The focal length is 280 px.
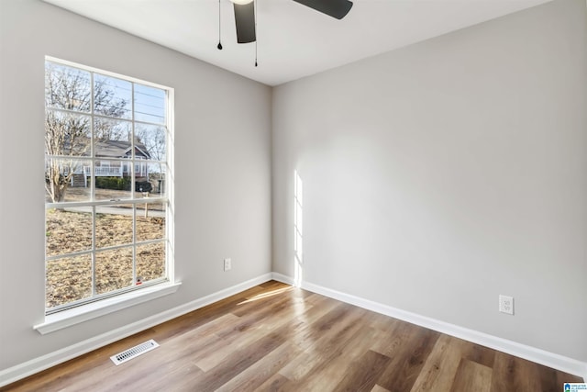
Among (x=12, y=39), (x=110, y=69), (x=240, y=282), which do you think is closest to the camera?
(x=12, y=39)

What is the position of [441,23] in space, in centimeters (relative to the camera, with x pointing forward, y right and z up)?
(223, 117, 136)

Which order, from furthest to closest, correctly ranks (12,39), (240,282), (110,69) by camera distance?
(240,282) → (110,69) → (12,39)

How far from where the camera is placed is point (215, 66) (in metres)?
3.01

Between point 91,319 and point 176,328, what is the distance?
26.0 inches

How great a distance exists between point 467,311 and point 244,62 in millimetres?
3086

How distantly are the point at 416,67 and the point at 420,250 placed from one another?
5.38ft

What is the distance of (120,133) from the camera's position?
243cm

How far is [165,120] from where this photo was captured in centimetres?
272

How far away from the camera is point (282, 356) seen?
2.11 metres

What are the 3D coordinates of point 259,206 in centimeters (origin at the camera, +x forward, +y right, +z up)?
(358, -43, -13)

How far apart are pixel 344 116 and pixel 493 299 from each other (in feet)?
6.93

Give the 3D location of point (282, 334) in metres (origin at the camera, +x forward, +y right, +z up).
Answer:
(2.41, -0.10, -1.17)

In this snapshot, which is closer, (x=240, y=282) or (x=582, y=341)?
(x=582, y=341)

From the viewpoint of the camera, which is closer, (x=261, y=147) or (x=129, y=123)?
(x=129, y=123)

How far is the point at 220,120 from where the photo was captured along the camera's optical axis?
3078 mm

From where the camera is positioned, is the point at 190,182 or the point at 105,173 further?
the point at 190,182

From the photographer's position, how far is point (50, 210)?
2.06m

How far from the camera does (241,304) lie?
3.00 meters

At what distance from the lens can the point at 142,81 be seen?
2.48m

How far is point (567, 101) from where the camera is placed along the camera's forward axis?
75.5 inches

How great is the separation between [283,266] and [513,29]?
3165 millimetres

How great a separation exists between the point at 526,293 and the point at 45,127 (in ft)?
12.0
